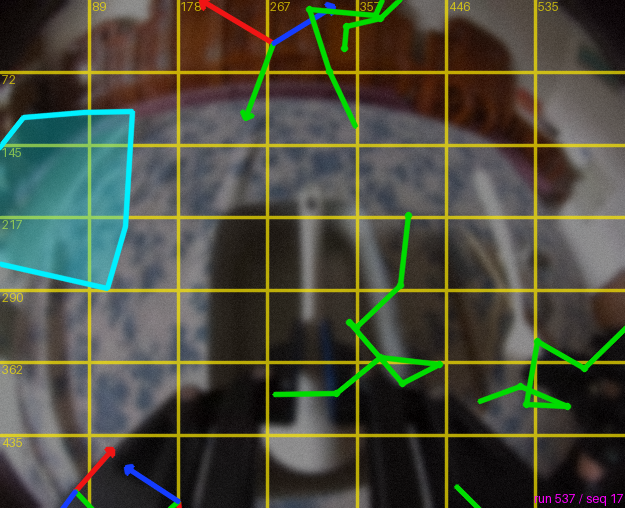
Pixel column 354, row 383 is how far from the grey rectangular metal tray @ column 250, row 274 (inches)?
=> Around 6.2 in
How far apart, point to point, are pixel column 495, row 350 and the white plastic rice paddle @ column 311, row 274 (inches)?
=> Around 8.8 in
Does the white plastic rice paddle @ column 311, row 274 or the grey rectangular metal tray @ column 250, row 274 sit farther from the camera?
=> The grey rectangular metal tray
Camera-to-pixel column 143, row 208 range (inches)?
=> Around 9.7 in
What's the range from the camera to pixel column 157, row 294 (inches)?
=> Around 7.6 in
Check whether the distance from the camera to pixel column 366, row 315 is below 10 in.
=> Yes
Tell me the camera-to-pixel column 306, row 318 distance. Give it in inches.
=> Around 4.8 in
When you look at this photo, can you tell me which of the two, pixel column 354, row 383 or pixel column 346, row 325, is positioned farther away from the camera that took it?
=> Pixel column 346, row 325
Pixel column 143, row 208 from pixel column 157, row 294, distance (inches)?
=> Around 5.2 in
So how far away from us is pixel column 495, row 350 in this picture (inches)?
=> Around 7.5 in
